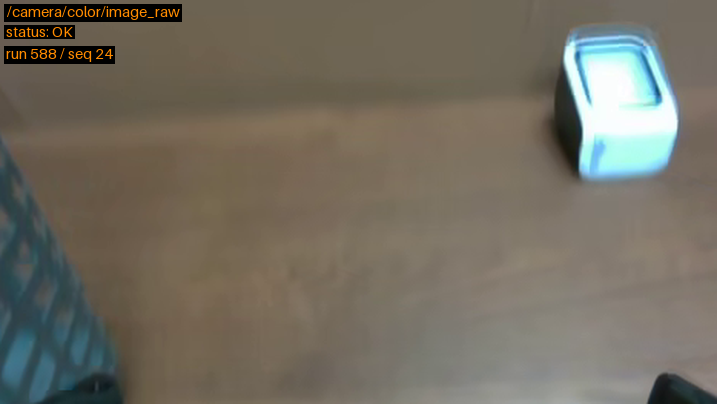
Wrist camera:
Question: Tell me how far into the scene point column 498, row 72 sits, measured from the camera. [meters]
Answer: 0.598

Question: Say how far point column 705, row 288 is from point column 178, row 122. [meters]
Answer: 0.585

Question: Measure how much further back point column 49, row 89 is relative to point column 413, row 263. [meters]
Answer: 0.193

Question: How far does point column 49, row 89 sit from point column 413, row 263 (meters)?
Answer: 0.506

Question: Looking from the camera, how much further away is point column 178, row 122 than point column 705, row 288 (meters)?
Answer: 0.249

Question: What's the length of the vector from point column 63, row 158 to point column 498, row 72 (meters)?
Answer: 0.525

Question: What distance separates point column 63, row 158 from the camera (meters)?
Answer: 0.599

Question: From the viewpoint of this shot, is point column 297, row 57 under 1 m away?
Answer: yes

